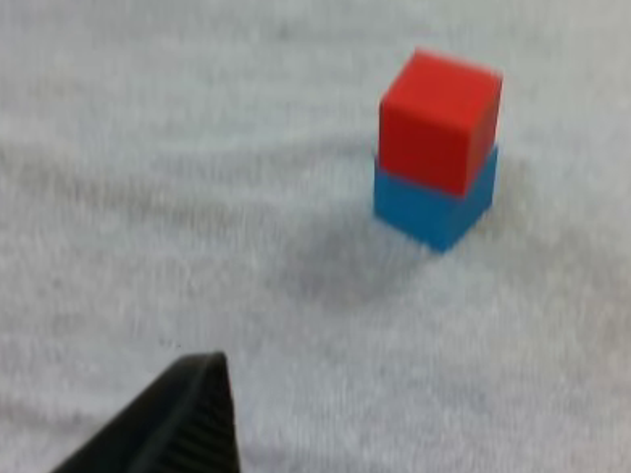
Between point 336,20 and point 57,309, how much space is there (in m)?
0.239

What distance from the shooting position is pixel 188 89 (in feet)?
1.726

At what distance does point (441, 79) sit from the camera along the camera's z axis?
402 mm

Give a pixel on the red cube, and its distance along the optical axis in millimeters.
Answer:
(438,120), 387 millimeters

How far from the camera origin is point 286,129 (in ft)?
1.643

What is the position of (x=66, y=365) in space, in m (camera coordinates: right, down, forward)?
(-0.099, 0.052, 0.410)

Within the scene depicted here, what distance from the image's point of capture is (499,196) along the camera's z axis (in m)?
0.462

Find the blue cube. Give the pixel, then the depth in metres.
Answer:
[431,204], 0.423 metres

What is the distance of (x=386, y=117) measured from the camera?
39.8 centimetres

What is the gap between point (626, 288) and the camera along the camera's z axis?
42.2cm

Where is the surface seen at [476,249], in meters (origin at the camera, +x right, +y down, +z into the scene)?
(0.073, 0.006, 0.441)

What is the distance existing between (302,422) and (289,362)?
2.9cm

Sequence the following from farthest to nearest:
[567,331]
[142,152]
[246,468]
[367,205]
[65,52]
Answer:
[65,52] > [142,152] > [367,205] > [567,331] > [246,468]

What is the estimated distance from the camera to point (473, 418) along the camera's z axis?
38.2 cm

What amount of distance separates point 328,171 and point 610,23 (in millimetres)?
201

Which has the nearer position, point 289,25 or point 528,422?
point 528,422

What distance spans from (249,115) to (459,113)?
153mm

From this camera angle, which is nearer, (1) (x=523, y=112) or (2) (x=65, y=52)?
(1) (x=523, y=112)

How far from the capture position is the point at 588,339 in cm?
40.5
